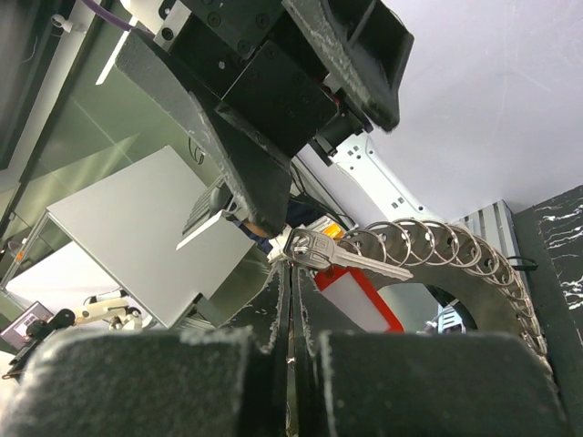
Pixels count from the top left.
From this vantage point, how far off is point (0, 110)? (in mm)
2801
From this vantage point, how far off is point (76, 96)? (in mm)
2932
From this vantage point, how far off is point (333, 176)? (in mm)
788
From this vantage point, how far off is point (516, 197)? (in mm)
682
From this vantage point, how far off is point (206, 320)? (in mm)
2299
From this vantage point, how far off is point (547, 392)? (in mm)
31
